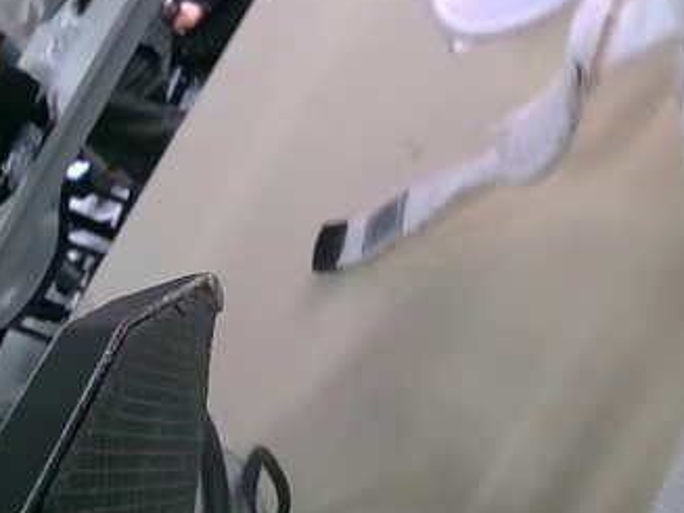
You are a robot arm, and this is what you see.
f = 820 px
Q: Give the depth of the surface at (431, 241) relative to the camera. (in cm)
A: 28.5 centimeters
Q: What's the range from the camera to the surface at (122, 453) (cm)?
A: 7.6 centimeters
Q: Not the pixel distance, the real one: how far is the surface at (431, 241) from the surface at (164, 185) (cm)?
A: 33.1 centimeters
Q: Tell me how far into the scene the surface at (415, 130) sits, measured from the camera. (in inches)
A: 13.0 inches
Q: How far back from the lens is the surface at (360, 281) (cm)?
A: 31.4 centimeters
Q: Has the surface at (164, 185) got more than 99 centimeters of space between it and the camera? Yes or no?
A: No
